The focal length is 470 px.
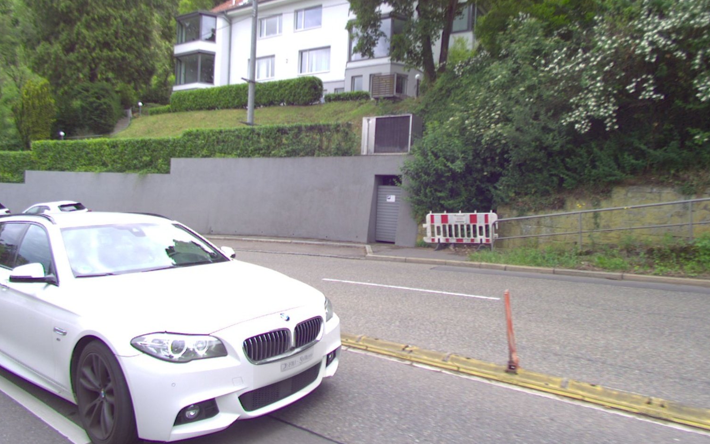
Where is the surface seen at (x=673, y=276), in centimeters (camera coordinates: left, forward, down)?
(-564, 863, 94)

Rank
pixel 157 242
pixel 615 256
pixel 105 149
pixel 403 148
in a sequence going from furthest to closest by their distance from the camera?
pixel 105 149 → pixel 403 148 → pixel 615 256 → pixel 157 242

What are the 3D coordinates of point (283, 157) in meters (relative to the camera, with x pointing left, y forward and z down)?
(2.78, 18.00, -2.41)

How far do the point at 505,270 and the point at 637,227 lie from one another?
11.7ft

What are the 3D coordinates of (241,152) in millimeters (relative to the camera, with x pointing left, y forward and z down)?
(4779, 19461, -2849)

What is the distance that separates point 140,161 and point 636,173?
2031cm

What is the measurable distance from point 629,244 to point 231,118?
2322 centimetres

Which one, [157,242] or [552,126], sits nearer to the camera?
[157,242]

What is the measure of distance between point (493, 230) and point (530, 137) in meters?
3.31

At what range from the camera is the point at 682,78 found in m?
10.4

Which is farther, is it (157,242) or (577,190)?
(577,190)

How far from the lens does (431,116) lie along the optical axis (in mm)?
17279

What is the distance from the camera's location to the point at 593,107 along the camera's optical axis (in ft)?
36.4

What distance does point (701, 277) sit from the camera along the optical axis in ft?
27.7

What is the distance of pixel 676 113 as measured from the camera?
1140 cm

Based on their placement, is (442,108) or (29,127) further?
(29,127)

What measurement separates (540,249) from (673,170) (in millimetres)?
3394

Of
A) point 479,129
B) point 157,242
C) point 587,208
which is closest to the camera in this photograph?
point 157,242

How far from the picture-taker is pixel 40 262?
197 inches

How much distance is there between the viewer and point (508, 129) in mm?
12315

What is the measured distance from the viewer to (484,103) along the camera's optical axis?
13.7 meters

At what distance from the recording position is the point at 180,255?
16.3 feet

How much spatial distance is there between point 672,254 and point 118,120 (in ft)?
119
